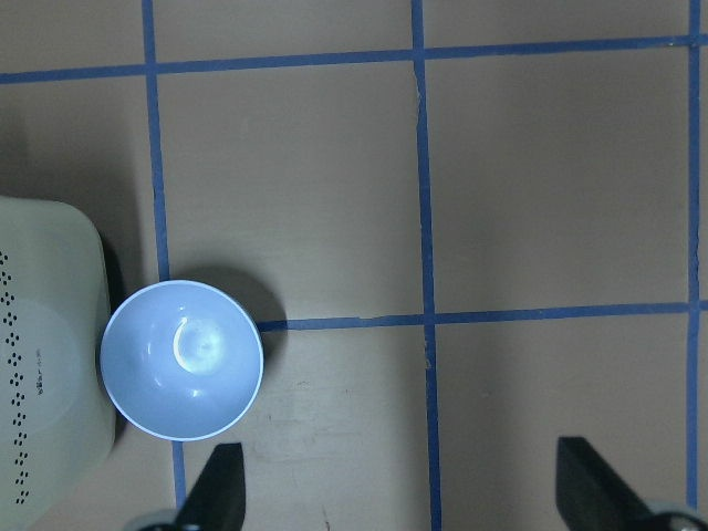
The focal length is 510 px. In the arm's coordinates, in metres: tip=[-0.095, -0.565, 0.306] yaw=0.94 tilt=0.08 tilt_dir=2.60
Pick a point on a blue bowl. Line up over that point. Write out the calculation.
Blue bowl: pixel (180, 345)
Where the gripper would land: (376, 319)
Error right in the picture ≈ -0.181 m
Error up in the picture ≈ -0.021 m
Picture right, in the arm's axes = (cos(yaw), sin(yaw)) = (cos(0.94), sin(0.94)) = (0.590, 0.808)
Picture up, in the arm's axes = (-sin(yaw), cos(yaw)) = (-0.808, 0.590)
Move = error right × picture right + error up × picture up = -0.181 × (0.590, 0.808) + (-0.021) × (-0.808, 0.590) = (-0.090, -0.159) m
New position = tip + move = (-0.095, -0.565) + (-0.090, -0.159) = (-0.185, -0.724) m
Length of the move = √((-0.090)² + (-0.159)²) = 0.183 m
Lined up before moving (within 0.02 m)? 0.183 ≥ 0.02, so no
